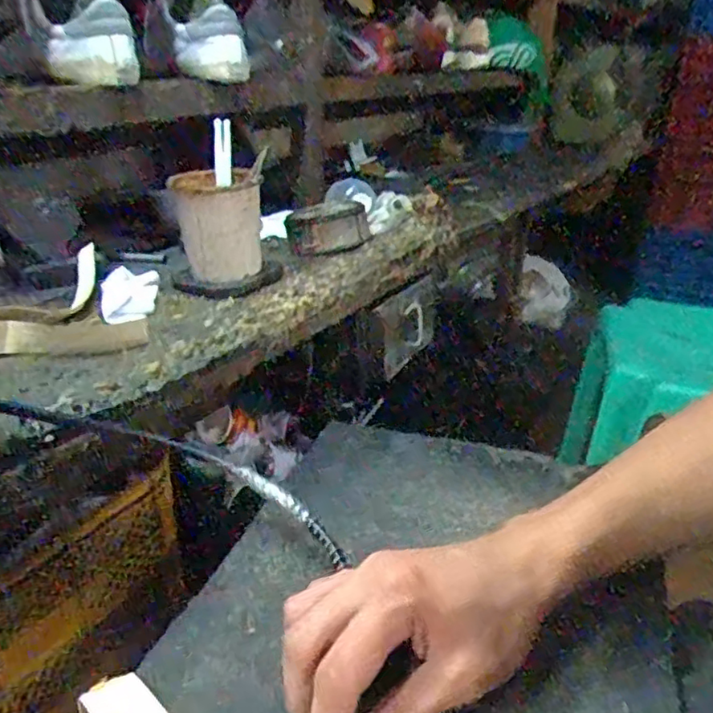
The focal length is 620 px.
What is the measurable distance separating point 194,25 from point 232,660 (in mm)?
694

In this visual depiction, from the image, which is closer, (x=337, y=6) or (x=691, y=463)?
(x=691, y=463)

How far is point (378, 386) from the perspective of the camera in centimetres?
87.7

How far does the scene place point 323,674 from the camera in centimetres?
28.2

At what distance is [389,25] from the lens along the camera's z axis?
119.2 centimetres

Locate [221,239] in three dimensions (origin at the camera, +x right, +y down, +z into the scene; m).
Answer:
(-0.139, -0.120, 0.637)

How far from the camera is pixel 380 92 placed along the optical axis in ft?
4.328

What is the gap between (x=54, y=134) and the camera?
595 mm

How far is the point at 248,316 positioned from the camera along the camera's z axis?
589 millimetres

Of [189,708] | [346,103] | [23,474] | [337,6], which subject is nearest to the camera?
[189,708]

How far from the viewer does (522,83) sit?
5.135 feet

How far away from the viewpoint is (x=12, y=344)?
21.43 inches

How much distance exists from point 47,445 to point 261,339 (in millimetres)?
217

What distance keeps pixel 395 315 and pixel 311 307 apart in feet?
0.670

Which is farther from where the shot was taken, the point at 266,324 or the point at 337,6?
the point at 337,6

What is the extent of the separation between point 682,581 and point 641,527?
0.036 metres

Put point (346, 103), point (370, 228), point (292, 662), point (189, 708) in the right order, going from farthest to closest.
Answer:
point (346, 103), point (370, 228), point (189, 708), point (292, 662)

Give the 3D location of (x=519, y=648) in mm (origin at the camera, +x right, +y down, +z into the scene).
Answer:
(79, 141, 300)

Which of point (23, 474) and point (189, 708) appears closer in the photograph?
point (189, 708)

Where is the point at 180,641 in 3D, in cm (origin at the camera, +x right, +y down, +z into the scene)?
(-10.5, 17.0, 37.0)

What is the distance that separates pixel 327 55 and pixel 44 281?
0.619m

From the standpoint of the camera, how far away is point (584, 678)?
32.2 centimetres

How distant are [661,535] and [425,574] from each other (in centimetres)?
13.0
